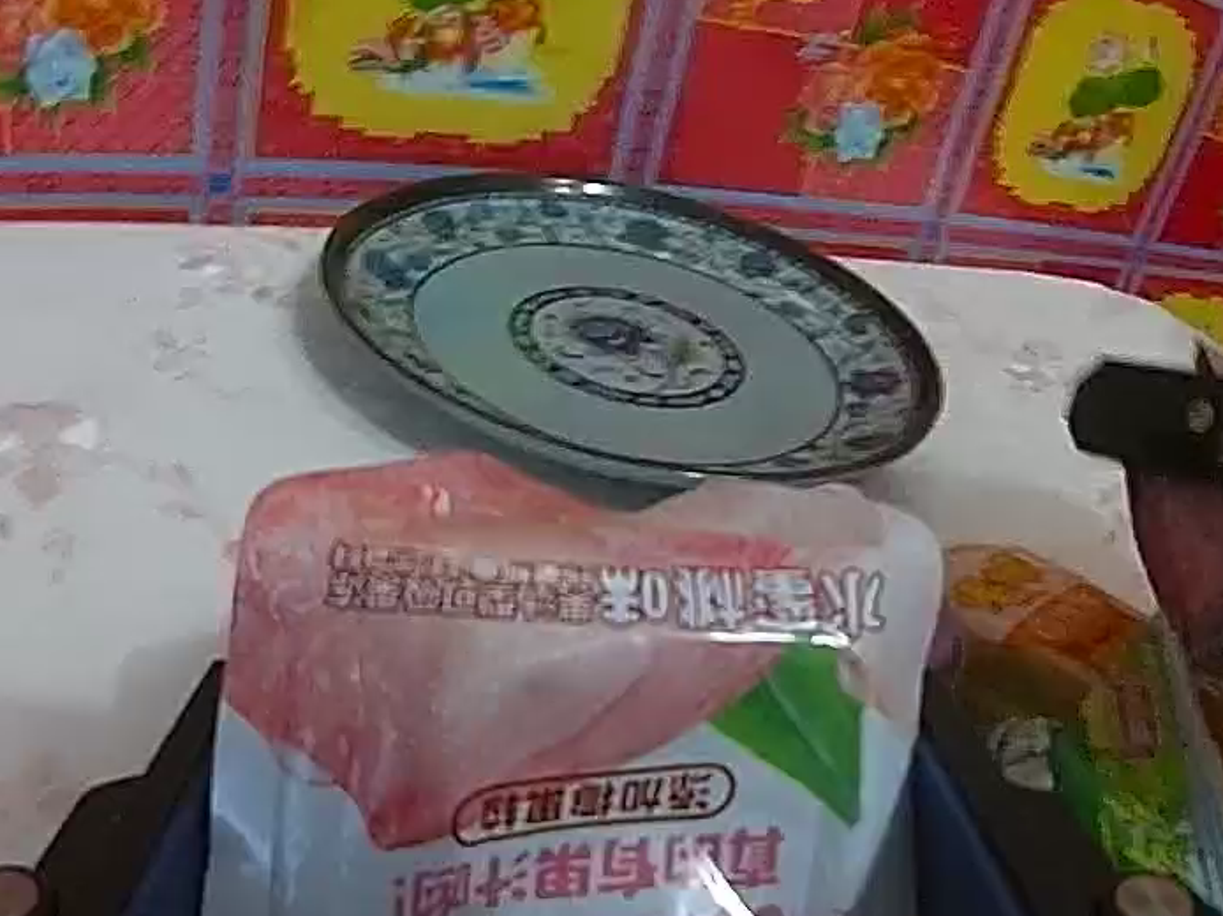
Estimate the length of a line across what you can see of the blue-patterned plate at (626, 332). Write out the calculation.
Actual span: about 17.2 cm
Edge pixels: (323, 256), (940, 410)
Apparent span = sqrt((940 - 323)^2 + (410 - 256)^2) = 636 px
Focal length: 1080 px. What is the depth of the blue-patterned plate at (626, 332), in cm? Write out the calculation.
Distance = focal length * actual span / apparent span = 1080 * 17.2 / 636 = 29.2 cm
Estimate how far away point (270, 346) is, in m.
0.275
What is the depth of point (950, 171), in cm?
43.4
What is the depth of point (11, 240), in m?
0.296
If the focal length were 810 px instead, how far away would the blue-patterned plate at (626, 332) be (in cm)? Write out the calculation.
Distance = focal length * actual span / apparent span = 810 * 17.2 / 636 = 21.9 cm
